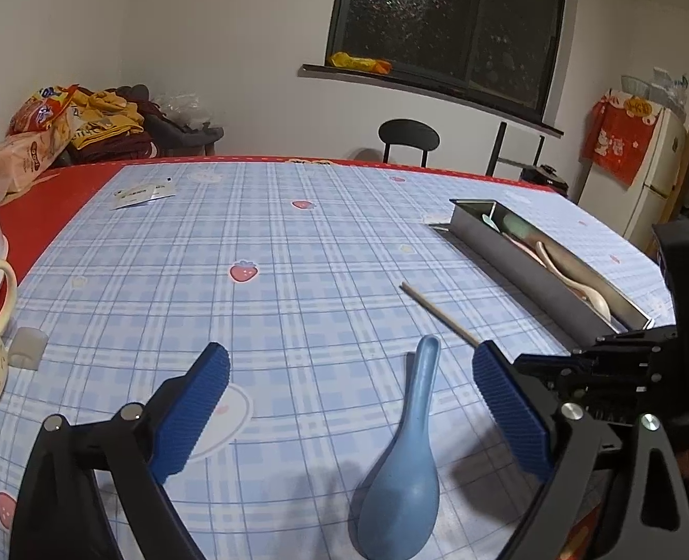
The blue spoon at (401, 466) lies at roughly 133 millimetres from the camera.
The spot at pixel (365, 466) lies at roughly 148 millimetres from the camera.
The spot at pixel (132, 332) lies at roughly 190 millimetres from the camera.
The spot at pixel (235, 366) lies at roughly 189 millimetres from the camera.
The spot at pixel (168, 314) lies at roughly 211 millimetres from the camera.
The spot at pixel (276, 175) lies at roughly 477 millimetres from the camera.
